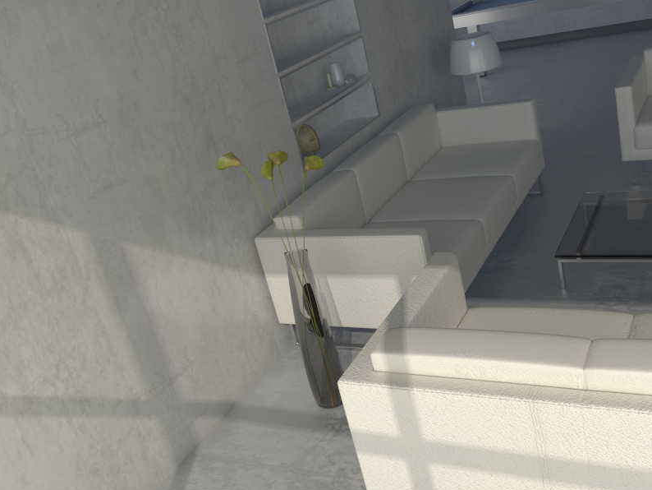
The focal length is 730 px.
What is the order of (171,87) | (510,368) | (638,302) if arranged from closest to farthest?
(510,368)
(171,87)
(638,302)

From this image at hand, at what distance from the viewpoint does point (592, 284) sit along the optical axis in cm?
332

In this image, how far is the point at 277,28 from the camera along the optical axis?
12.5 feet

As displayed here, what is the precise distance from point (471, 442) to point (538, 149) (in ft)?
8.88

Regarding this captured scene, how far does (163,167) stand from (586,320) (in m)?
1.62

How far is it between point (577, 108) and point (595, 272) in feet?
9.45

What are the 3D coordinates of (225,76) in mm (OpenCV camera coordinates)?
(-429, -721, 3097)

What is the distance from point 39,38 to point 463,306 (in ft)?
5.52

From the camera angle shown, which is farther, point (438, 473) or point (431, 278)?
point (431, 278)

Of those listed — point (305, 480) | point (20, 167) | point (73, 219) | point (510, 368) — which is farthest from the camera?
point (305, 480)

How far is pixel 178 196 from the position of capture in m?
2.85

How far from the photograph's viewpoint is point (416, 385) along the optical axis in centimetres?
190

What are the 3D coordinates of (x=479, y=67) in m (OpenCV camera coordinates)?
(0.99, -1.14, 4.64)

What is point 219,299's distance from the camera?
120 inches

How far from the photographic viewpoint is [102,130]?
252cm

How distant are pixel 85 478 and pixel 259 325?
1057mm

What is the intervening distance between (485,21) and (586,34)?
99.2 inches

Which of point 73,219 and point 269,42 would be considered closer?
point 73,219

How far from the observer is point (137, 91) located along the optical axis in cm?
267

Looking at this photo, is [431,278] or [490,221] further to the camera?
[490,221]

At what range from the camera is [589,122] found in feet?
18.0

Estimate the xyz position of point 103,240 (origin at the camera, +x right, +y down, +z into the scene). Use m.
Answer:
(-0.77, -0.02, 2.53)

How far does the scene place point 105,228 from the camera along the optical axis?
8.32ft
